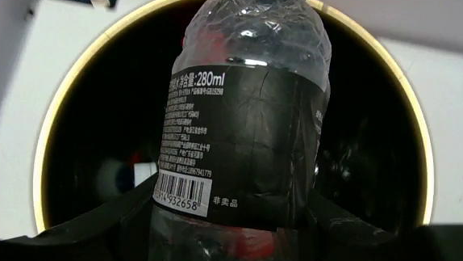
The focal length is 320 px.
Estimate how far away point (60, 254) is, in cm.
5.8
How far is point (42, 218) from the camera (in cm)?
16.5
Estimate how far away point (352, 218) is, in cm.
8.7
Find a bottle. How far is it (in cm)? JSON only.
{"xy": [248, 100], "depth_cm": 9.3}
